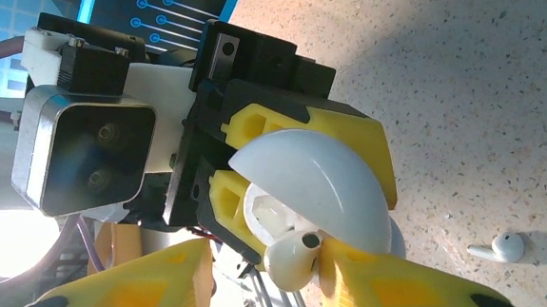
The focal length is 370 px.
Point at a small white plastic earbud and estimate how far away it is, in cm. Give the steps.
Position in the image: (507, 245)
Opposite edges: (496, 237), (496, 260)
Size in the image = 260 − 237 = 23 px
Actual size ≈ 1.4 cm
Depth = focal length × actual size / size in the image = 370 × 1.4 / 23 = 22.5 cm
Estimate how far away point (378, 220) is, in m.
0.082
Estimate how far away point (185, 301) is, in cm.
6.4
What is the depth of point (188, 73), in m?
0.177
